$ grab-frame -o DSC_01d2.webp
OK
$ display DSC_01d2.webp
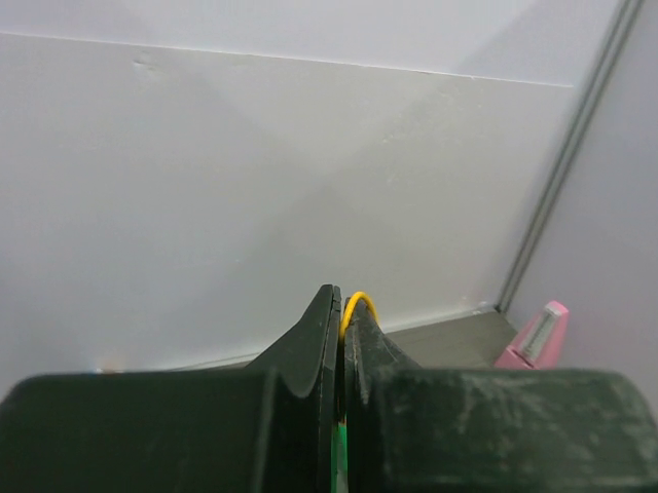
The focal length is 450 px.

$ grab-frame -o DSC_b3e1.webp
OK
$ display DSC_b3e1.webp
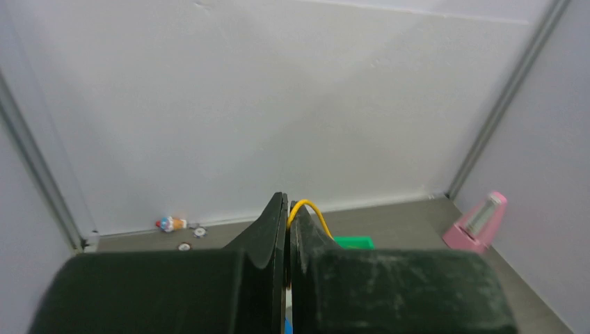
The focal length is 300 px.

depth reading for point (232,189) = 83.1 cm.
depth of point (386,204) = 100.7 cm.
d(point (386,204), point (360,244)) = 28.2 cm.
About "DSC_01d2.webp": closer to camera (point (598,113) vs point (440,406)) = Point (440,406).
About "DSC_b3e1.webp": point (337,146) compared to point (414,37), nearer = Point (414,37).
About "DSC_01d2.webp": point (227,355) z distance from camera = 92.5 cm.
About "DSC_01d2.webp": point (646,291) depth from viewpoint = 82.9 cm.
